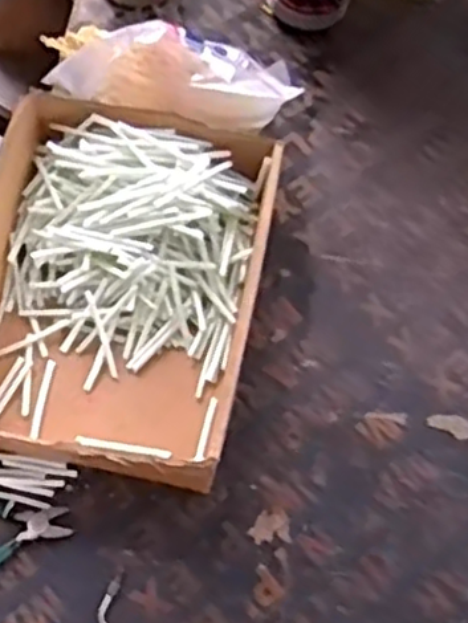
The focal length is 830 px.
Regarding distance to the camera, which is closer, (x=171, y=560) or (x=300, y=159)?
(x=171, y=560)

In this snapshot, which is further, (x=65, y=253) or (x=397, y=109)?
(x=397, y=109)

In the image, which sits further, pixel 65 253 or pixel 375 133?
pixel 375 133

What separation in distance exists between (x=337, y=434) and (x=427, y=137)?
342 millimetres

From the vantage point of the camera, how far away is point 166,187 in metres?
0.742

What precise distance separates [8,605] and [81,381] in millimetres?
204

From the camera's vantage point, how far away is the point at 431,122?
0.901 metres

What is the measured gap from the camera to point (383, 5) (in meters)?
0.958

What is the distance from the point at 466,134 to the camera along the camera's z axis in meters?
0.895

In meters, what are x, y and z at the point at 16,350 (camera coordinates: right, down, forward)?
(-0.196, 0.035, 0.740)

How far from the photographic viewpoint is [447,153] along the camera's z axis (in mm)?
883

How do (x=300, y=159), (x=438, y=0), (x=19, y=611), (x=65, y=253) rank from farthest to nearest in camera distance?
(x=438, y=0)
(x=300, y=159)
(x=65, y=253)
(x=19, y=611)

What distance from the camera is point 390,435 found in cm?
74.3

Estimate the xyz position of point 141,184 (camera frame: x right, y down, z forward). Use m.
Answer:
(-0.082, -0.110, 0.742)

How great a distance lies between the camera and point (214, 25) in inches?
36.32

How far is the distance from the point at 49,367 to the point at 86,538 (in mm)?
159

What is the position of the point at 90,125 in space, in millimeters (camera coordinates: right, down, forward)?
(-130, -167, 771)

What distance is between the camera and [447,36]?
0.949 metres

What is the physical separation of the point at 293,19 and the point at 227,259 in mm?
321

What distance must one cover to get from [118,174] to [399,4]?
0.415 metres

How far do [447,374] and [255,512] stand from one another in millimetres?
222

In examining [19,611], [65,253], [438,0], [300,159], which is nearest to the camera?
[19,611]

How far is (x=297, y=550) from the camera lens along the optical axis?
2.253 feet
